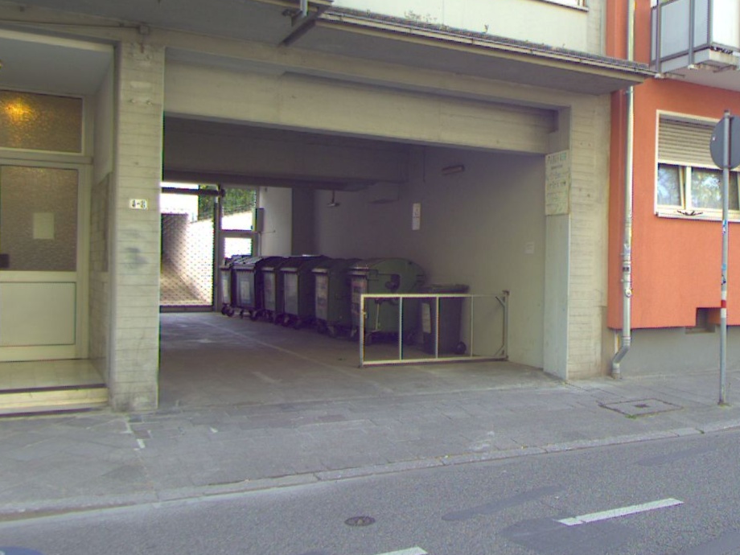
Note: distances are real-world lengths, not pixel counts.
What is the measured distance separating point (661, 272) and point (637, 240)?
1.88ft

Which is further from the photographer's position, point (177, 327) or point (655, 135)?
point (177, 327)

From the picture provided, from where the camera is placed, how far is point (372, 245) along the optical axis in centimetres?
1605

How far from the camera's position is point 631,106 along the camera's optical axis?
9938 millimetres

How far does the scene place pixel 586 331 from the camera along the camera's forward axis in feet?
32.7

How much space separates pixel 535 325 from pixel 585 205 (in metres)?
1.80

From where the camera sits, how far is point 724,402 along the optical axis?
27.1ft

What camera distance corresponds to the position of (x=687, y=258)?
10.4 m

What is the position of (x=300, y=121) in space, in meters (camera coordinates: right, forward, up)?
(-0.75, 9.02, 1.68)

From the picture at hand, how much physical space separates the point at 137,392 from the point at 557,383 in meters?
4.61

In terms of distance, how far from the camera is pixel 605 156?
9.96 m

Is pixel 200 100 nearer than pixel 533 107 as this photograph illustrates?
Yes

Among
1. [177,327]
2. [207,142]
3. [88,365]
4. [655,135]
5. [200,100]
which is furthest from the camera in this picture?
[177,327]

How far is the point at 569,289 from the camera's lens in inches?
385

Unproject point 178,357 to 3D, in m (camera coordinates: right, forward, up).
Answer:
(-2.48, 11.02, -1.02)

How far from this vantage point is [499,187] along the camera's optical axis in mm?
11564

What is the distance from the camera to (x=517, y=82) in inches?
372

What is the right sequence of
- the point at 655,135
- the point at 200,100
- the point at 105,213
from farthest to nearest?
1. the point at 655,135
2. the point at 200,100
3. the point at 105,213

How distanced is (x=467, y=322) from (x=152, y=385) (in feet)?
14.8

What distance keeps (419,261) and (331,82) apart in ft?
17.5

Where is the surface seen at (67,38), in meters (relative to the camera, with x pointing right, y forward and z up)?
(-2.79, 7.86, 2.16)

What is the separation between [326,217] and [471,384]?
32.8 feet

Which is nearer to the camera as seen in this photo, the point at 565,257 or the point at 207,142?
the point at 565,257
